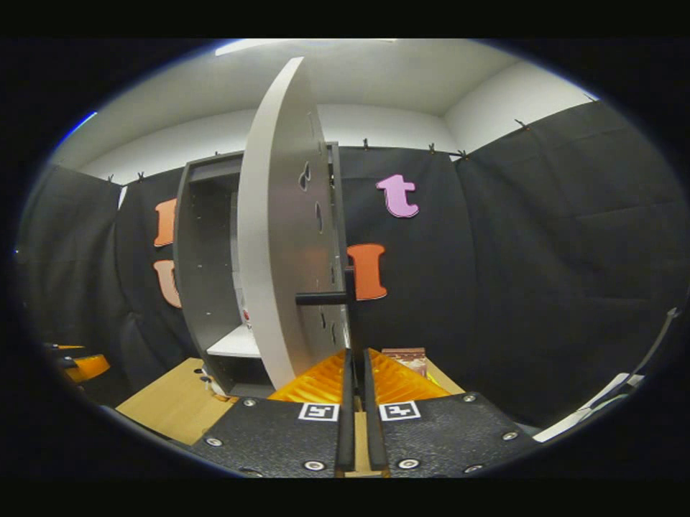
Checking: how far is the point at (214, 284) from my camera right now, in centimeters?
about 60.0 centimeters
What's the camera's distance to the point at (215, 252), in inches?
about 24.5 inches
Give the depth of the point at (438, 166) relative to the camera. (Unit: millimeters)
about 1054 millimeters
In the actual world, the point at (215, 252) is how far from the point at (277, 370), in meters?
about 0.646 meters
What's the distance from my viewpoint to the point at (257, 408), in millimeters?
about 60 millimeters
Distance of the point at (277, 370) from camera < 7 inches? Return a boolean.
true
